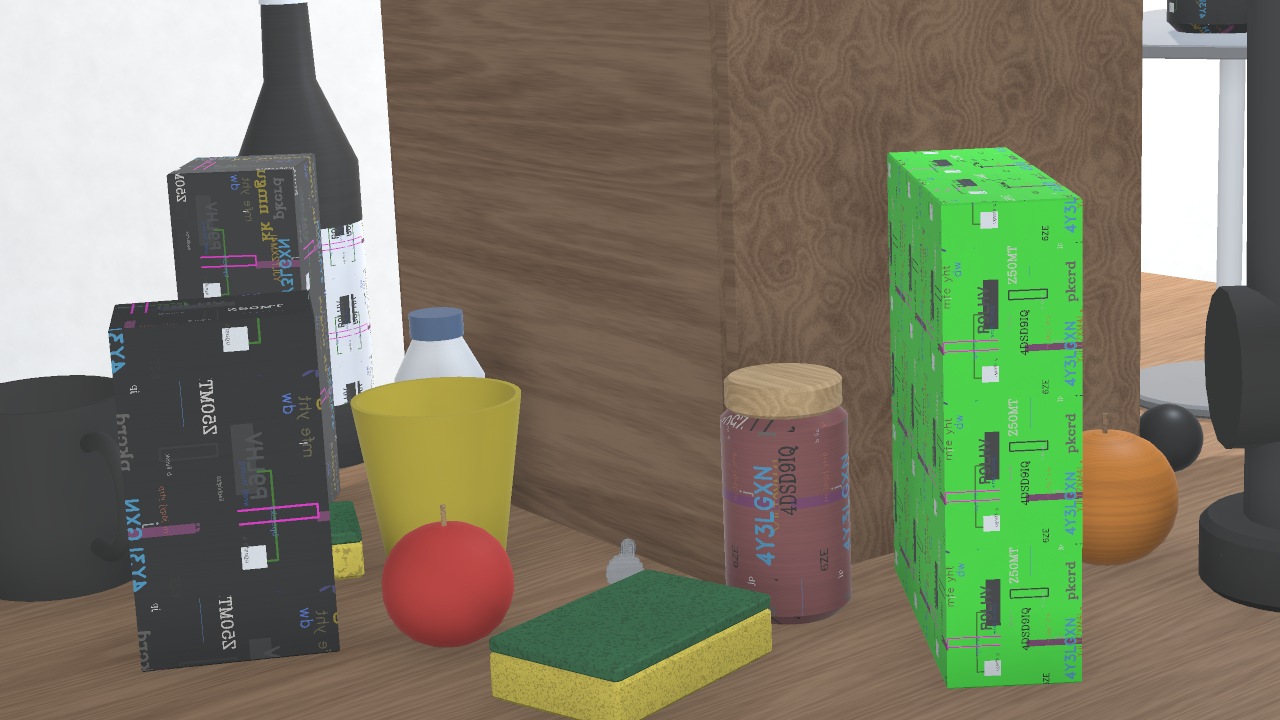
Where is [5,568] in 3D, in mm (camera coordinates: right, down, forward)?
(-327, 107, 1132)

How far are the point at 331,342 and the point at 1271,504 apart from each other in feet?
1.89

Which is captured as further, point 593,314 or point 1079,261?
point 593,314

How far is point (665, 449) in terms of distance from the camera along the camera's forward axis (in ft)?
3.70

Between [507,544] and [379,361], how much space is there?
9.315 ft

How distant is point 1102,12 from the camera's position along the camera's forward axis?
1.18m

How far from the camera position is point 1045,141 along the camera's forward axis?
3.830ft

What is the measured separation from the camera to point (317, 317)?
1256 mm

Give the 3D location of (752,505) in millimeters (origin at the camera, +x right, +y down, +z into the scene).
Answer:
(53, 69, 1036)

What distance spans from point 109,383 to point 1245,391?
0.59m

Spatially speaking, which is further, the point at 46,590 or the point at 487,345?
the point at 487,345

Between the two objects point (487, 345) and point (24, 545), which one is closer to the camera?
point (24, 545)

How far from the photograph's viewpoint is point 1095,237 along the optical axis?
47.28 inches

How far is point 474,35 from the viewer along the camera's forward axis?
121.6 cm

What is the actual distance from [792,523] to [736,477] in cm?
3.4

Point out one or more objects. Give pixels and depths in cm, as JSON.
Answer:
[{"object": "jar", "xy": [787, 489], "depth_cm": 102.8}]

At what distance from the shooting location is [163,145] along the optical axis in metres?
3.96

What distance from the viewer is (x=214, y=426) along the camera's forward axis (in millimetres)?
1006
